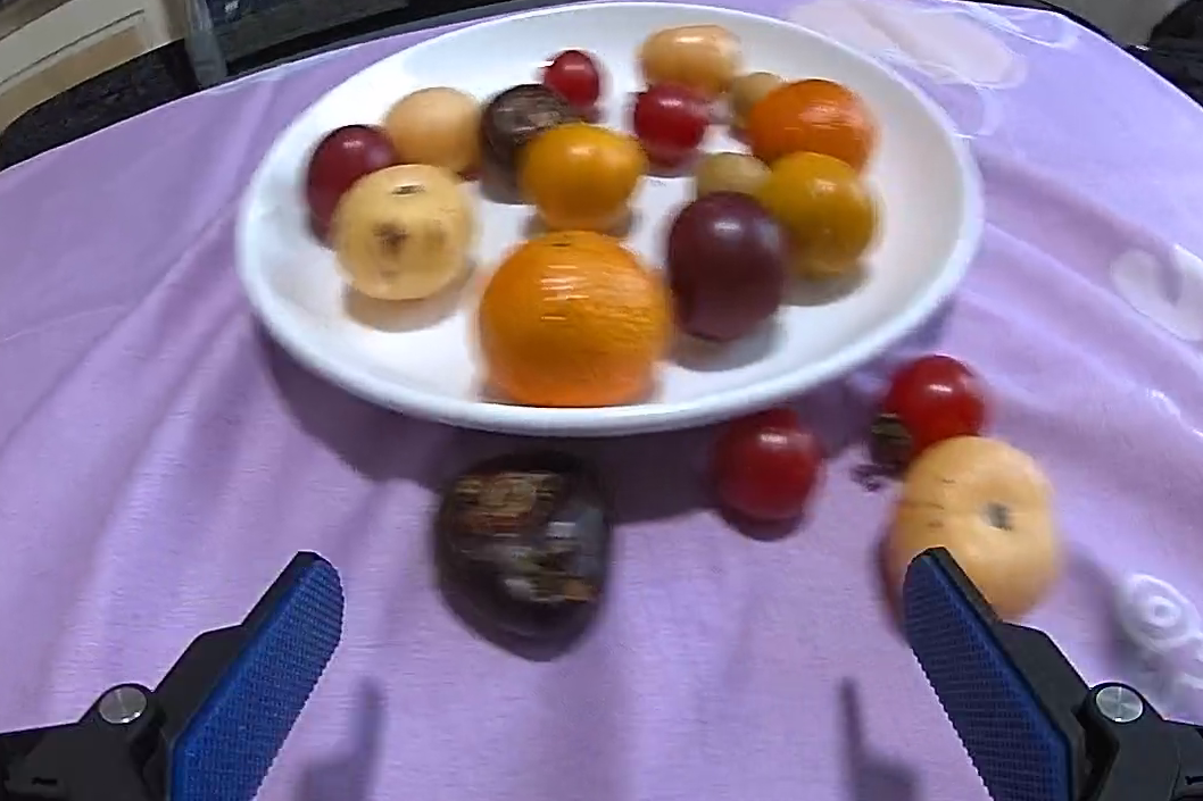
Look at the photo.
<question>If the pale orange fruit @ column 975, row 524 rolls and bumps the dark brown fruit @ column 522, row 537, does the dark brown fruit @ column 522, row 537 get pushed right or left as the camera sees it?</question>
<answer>left</answer>
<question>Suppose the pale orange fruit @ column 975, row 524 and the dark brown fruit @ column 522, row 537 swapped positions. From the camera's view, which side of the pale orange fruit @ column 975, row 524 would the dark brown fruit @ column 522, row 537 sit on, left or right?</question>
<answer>right</answer>
